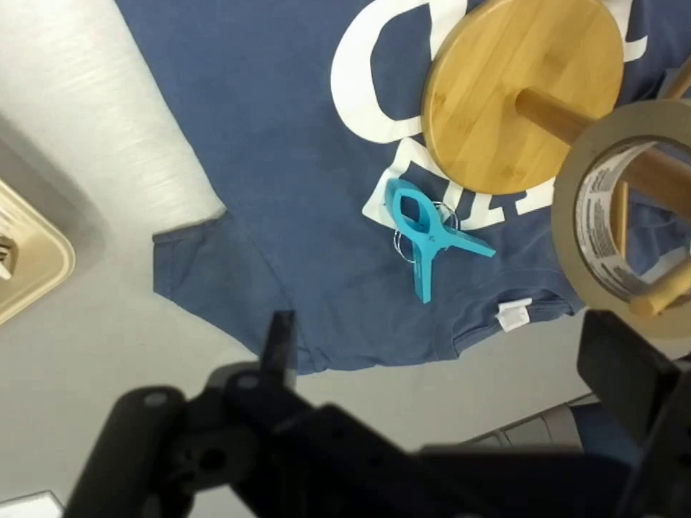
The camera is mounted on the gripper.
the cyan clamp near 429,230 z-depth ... 44.9 cm
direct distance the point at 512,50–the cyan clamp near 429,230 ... 15.0 cm
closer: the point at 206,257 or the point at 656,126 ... the point at 656,126
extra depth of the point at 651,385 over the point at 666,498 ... 5.2 cm
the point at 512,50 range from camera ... 38.3 cm
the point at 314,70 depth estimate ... 37.2 cm
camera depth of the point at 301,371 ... 53.7 cm
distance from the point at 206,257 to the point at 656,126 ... 32.7 cm
